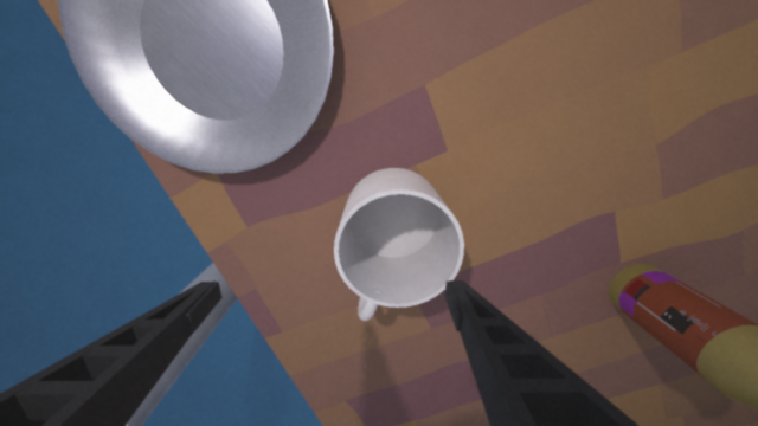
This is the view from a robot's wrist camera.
Question: In the wrist view, how should the gripper be shifted to sit in line with the bottle?
Answer: right 25.9 cm / down 10.0 cm

Question: For the fingertips to meet the plate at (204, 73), what sideways, vertical and forward/back shift is required?
Answer: left 12.3 cm / up 8.6 cm / forward 17.0 cm

Question: how much do i slide the jaws over and up or down so they're lined up on the surface at (488, 131)
Answer: right 11.2 cm / up 4.1 cm

Question: On which side, left or right, of the fingers is the mug?
Answer: right

